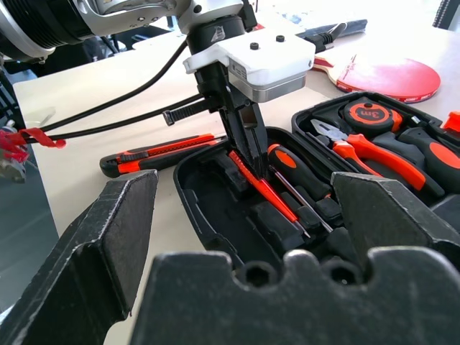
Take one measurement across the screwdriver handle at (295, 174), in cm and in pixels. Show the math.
Physical size ~ 2.3 cm
Edge pixels: (289, 181), (306, 164)
Size in the image = sqrt((306 - 289)**2 + (181 - 164)**2) = 24 px
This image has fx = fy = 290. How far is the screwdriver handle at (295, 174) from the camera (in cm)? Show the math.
Distance from the camera = focal length * physical size / size in the image = 290 * 2.3 / 24 = 27.8 cm
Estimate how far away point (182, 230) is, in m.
0.256
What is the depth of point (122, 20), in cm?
21.0
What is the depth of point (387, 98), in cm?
33.6
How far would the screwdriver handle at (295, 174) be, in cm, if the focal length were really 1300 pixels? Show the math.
Distance from the camera = focal length * physical size / size in the image = 1300 * 2.3 / 24 = 124.6 cm
